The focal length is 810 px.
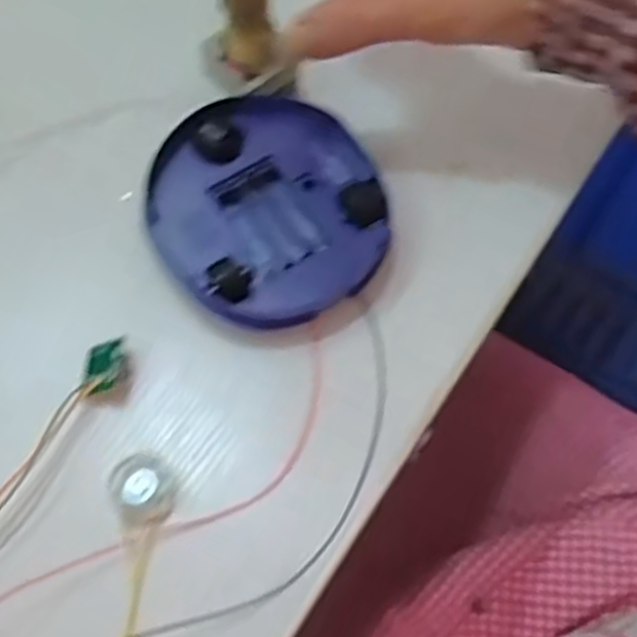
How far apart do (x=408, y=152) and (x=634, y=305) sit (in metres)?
0.447

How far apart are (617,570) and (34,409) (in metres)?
0.333

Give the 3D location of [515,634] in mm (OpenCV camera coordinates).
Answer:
(111, 178, 486)

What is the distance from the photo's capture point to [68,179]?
0.392m

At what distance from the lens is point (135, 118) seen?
0.410m

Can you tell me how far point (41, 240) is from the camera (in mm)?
381

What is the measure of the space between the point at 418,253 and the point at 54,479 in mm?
188

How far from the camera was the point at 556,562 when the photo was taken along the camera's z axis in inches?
19.32

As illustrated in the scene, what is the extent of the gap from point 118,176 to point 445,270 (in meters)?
0.166

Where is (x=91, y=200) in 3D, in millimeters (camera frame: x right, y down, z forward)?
(-111, -57, 391)

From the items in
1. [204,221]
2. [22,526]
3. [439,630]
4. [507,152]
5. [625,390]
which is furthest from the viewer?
[625,390]

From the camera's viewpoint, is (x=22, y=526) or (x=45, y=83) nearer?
(x=22, y=526)

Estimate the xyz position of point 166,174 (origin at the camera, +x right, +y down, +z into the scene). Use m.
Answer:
(-0.070, -0.067, 0.371)

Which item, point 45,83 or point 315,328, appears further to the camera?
point 45,83

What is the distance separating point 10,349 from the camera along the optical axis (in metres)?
0.361

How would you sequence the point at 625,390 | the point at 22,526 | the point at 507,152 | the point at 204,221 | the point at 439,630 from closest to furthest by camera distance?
the point at 22,526 < the point at 204,221 < the point at 507,152 < the point at 439,630 < the point at 625,390

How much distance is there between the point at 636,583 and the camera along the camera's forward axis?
1.555 feet

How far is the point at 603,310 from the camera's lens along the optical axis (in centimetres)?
78.4

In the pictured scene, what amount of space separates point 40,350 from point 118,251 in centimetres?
5.9

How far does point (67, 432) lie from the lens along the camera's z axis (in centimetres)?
34.8

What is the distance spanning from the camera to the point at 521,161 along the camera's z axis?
1.340ft

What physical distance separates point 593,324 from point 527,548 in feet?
1.120
